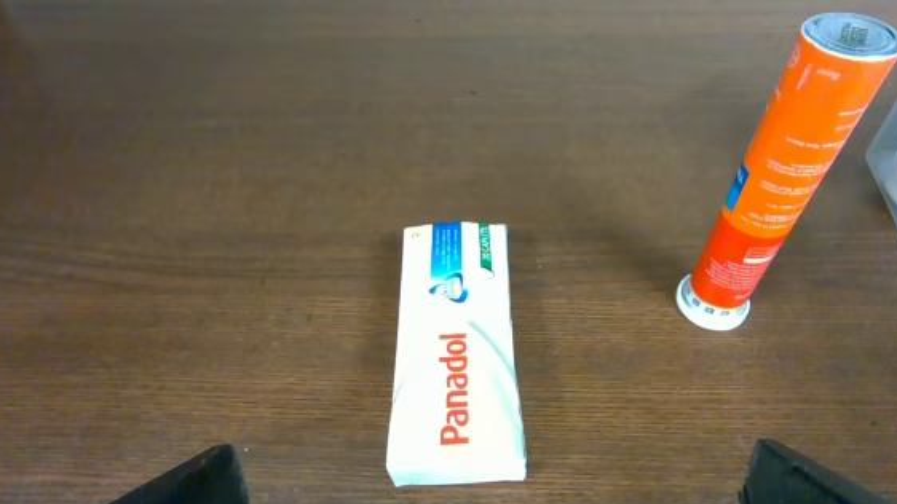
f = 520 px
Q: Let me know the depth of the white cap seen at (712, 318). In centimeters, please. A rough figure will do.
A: 25 centimeters.
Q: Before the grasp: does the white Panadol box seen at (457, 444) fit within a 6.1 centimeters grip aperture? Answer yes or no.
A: Yes.
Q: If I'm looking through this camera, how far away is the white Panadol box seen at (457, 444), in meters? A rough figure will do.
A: Depth: 0.19 meters.
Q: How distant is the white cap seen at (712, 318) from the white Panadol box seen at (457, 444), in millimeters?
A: Best guess: 139 millimeters.
